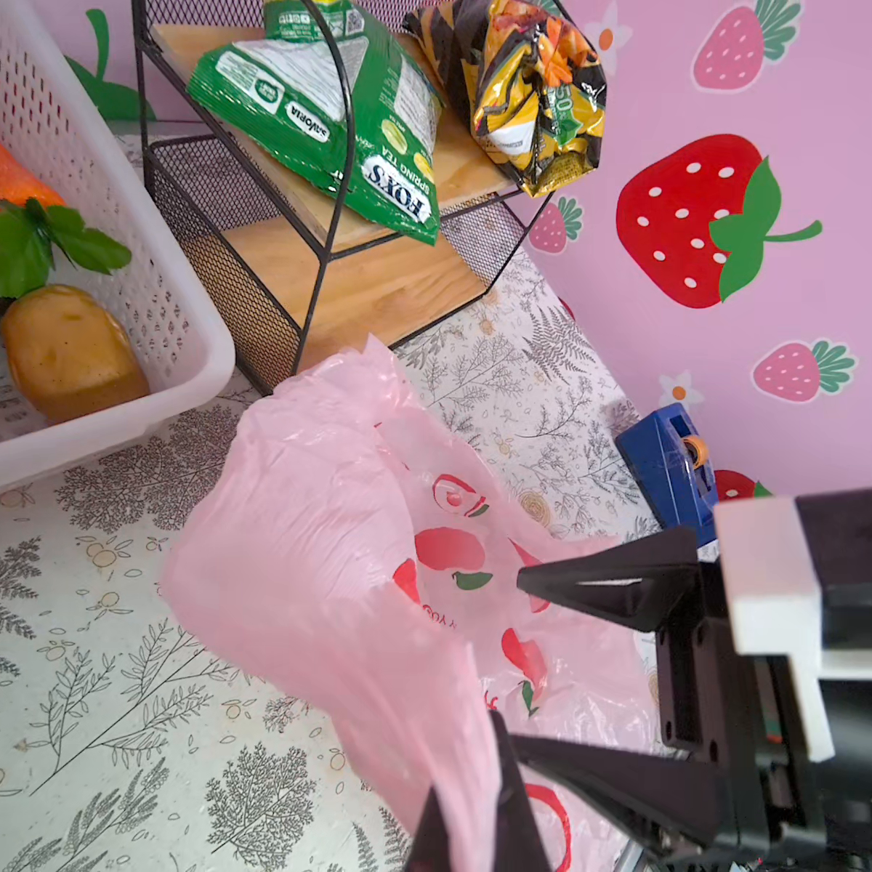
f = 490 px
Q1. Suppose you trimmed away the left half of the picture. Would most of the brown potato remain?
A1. no

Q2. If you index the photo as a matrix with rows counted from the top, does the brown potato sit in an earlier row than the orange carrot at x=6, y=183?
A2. no

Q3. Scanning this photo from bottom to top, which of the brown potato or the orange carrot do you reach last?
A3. the orange carrot

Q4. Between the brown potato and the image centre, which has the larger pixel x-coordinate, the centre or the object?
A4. the centre

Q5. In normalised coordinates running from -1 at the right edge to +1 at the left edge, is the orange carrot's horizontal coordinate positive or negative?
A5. positive

